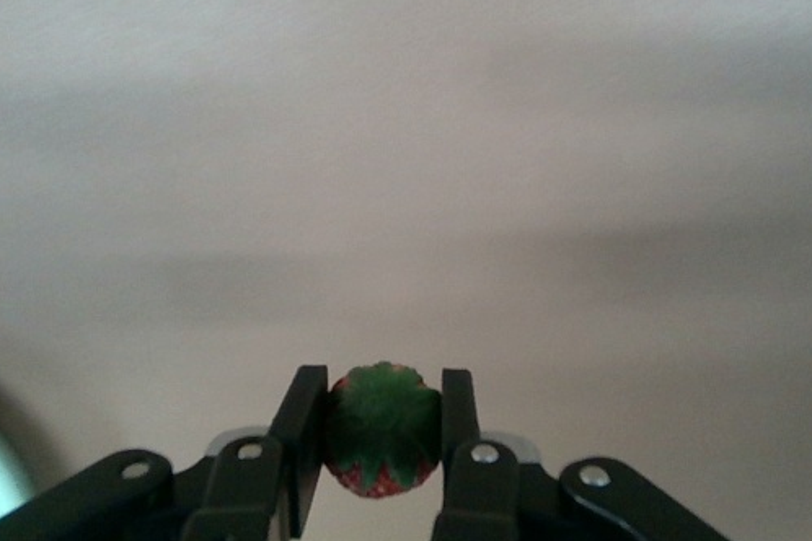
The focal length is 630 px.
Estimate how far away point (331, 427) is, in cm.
14.8
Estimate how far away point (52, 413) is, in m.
0.331
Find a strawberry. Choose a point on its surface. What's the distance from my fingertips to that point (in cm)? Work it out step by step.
Where the fingertips would meet: at (382, 428), depth ≈ 16.4 cm
Strawberry: at (382, 411), depth ≈ 14.4 cm
Forward = object depth - fingertip depth = 14.4 - 16.4 = -2.0 cm
Right of the fingertips ≈ 0.1 cm
Down from the fingertips ≈ -1.2 cm
Straight-line distance = sqrt(forward^2 + right^2 + down^2) = sqrt((-2.0)^2 + 0.1^2 + (-1.2)^2) = 2.3 cm
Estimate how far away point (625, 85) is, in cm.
27.3
